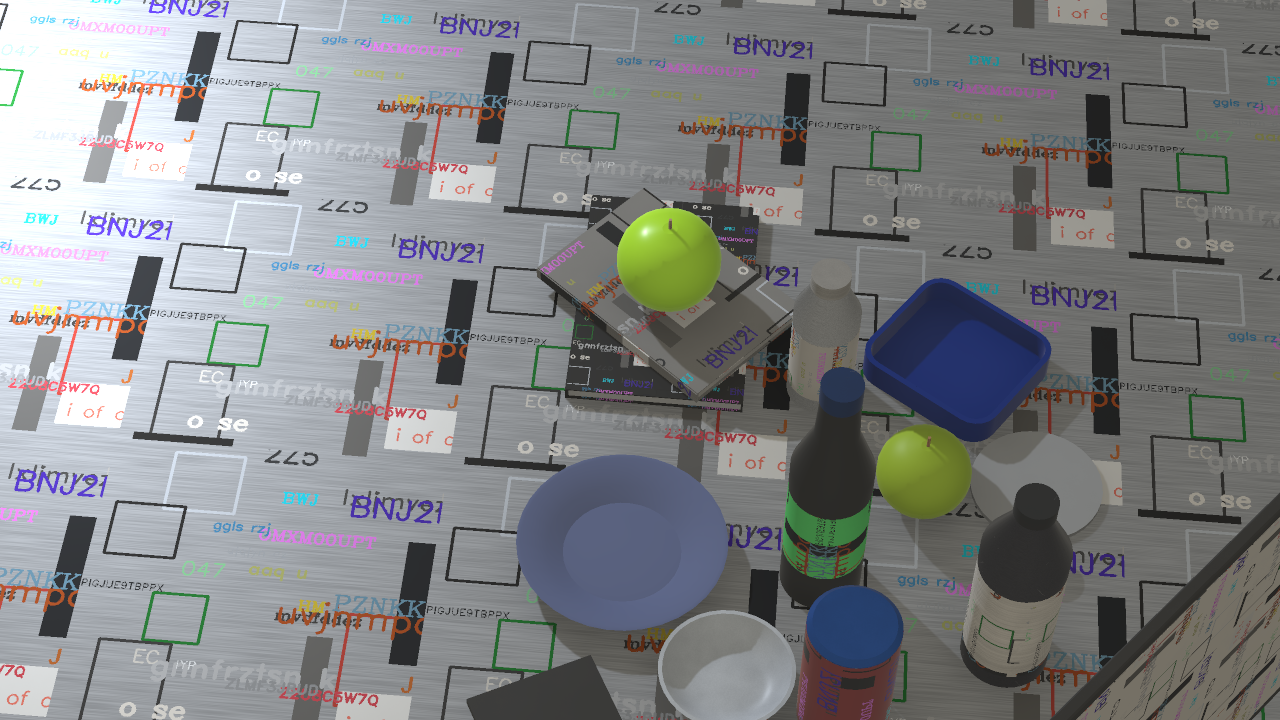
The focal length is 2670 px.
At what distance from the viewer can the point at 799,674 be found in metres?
1.917

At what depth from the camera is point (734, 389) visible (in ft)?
6.761

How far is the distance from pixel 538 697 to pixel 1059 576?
0.378m

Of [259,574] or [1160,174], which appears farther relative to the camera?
[1160,174]

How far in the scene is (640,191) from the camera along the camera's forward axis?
85.45 inches

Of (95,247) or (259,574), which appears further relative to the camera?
(95,247)

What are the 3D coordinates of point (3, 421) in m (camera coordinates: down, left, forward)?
(0.047, 0.488, 2.046)

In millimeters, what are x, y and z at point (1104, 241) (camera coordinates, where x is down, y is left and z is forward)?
(-97, -378, 2173)

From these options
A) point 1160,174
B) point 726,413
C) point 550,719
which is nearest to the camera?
point 550,719

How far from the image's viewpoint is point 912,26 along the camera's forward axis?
91.39 inches

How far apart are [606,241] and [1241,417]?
0.517 metres

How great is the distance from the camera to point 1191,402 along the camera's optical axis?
207.2 centimetres

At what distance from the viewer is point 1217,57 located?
230.3 centimetres

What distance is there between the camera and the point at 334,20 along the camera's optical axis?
231.7 centimetres

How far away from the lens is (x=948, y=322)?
83.24 inches

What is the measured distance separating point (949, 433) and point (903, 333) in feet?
0.490

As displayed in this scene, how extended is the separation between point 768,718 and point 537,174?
545mm
